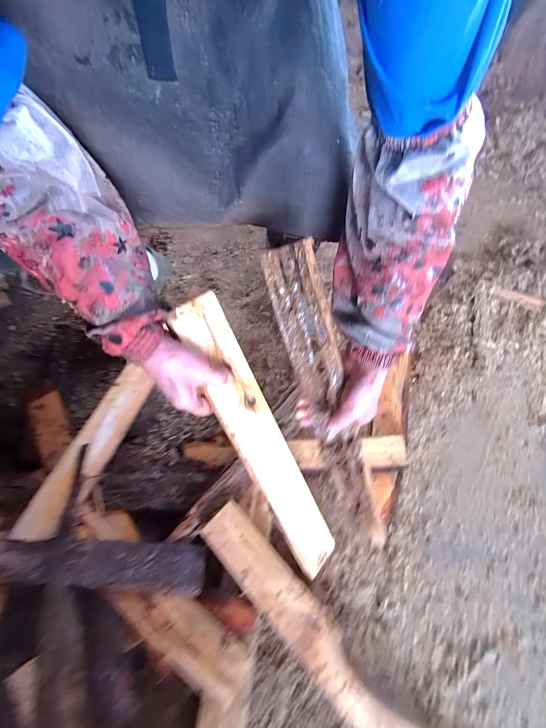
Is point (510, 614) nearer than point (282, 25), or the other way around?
point (282, 25)

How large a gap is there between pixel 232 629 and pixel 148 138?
0.71 m

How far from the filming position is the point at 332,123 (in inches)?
13.42

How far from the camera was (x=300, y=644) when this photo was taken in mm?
480

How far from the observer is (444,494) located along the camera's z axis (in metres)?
0.61

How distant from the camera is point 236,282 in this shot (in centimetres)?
81.3

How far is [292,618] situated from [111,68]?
79.6 centimetres

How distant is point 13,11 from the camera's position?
29.6cm

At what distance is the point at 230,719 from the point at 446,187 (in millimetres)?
749

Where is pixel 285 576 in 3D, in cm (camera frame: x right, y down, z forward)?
(2.1, 36.6, 51.6)

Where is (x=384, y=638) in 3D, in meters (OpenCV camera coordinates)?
(0.191, 0.471, 0.518)

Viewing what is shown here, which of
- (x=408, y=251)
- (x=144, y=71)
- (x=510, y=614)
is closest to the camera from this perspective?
(x=408, y=251)

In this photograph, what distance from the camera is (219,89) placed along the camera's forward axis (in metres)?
0.36

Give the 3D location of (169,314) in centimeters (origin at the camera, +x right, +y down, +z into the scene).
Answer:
(-12.2, -5.8, 35.2)

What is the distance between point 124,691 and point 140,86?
84.8 cm

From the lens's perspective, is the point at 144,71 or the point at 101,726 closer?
the point at 144,71

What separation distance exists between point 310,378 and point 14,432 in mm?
721

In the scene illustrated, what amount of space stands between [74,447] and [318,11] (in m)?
0.70

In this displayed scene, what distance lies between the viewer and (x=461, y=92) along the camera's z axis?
217 millimetres

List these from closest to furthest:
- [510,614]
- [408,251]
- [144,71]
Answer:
1. [408,251]
2. [144,71]
3. [510,614]

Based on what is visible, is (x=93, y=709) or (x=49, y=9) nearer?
(x=49, y=9)

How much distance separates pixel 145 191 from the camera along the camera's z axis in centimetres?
37.5

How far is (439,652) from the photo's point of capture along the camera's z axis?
50.9 centimetres
